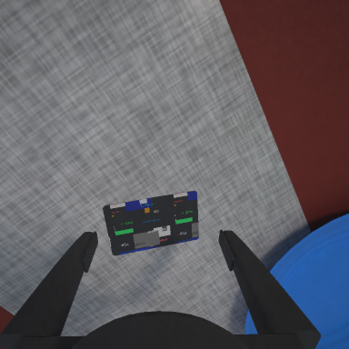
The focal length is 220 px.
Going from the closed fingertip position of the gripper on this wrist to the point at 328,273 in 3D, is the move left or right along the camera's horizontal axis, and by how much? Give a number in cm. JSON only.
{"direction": "right", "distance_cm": 19.9}

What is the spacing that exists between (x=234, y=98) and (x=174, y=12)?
0.253 ft

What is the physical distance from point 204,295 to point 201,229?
3.51 inches

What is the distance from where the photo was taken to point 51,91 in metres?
0.146

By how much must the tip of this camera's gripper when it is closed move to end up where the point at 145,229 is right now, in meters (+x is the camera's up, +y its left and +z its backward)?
(-0.008, 0.016, -0.050)

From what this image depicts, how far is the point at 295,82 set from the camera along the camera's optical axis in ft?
0.628

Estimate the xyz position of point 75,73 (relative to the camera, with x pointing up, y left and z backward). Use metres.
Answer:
(0.071, 0.070, -0.146)

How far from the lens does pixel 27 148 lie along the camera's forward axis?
6.04 inches

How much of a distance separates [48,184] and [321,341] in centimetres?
40.9

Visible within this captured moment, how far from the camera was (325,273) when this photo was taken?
27.8 cm

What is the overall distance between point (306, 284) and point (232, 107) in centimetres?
24.0

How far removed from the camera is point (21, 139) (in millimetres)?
150

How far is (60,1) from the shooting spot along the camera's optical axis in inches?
5.18

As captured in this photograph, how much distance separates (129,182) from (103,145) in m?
0.038

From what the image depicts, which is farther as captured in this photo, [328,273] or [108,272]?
[328,273]

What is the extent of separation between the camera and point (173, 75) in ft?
0.535

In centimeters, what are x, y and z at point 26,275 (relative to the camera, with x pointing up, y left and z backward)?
(-9.3, 13.5, -18.6)

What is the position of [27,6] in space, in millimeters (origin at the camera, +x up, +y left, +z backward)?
(105, 92, -128)

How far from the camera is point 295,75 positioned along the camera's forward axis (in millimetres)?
189

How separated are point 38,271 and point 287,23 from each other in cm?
29.5

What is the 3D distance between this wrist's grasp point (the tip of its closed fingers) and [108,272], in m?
0.094

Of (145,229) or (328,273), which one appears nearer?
(145,229)

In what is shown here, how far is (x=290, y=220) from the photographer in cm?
24.0
